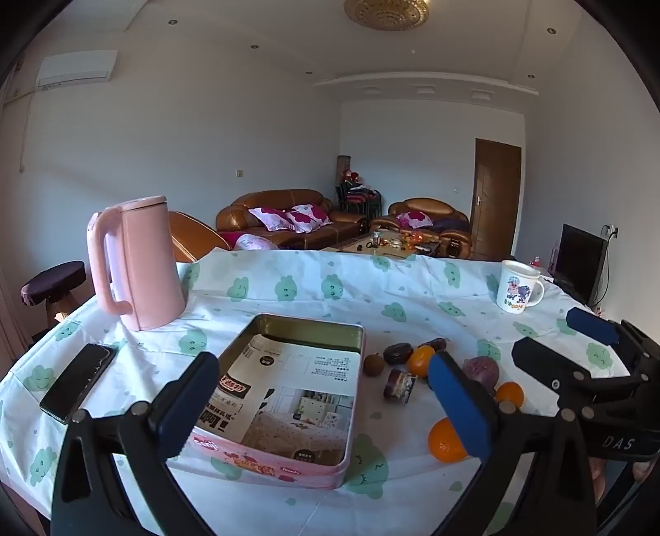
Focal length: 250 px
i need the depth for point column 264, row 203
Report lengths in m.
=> Around 2.89m.
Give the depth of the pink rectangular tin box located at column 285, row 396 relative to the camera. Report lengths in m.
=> Somewhere near 0.26m.
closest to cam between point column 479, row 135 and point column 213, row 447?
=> It's point column 213, row 447.
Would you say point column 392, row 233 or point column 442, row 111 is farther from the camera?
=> Point column 442, row 111, by depth.
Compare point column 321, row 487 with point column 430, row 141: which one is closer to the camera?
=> Point column 321, row 487 is in front.
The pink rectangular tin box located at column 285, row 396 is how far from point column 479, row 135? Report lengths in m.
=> It comes to 4.86m.
